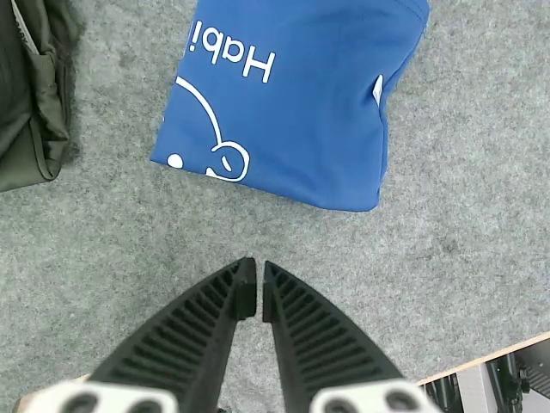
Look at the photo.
Input: Who is nearer to the camera, the surface at (380, 135) or the surface at (407, 251)?
Output: surface at (380, 135)
Input: What's the z-distance of the surface at (471, 385) from the camera? [centimetres] Leave out the unit.
Output: 109.2
Input: Tell me the distance between the surface at (380, 135) and the surface at (522, 366). [centimetres] Leave out the unit.
Output: 94.6
Input: Please report the distance between the lens and the surface at (393, 255). [centimetres] Leave out the unit.
Output: 30.3
Input: How far are the surface at (407, 251) and the surface at (471, 385) from each other? [centimetres] Leave out the unit.
Output: 101.2
Input: Which is nearest the camera out of the surface at (522, 366) and the surface at (302, 231)?
Output: surface at (302, 231)
Input: is the surface at (333, 98) further away than 50 centimeters from cam
Return a boolean.
Output: false
